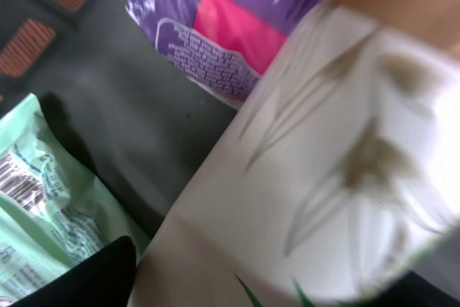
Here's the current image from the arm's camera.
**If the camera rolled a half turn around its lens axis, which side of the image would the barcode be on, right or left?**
right

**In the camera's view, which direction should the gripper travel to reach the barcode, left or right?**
left

